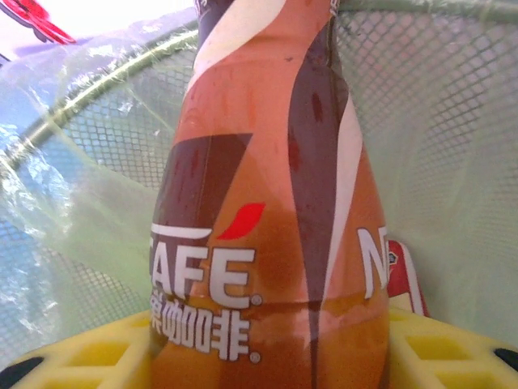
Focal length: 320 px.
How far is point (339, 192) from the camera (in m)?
0.061
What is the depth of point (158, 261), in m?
0.063
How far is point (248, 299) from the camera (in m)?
0.054
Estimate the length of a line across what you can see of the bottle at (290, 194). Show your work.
Real span ≈ 4.7 cm
Endpoints: (159, 194), (377, 194)
Span in pixels = 377 - 159 = 218 px
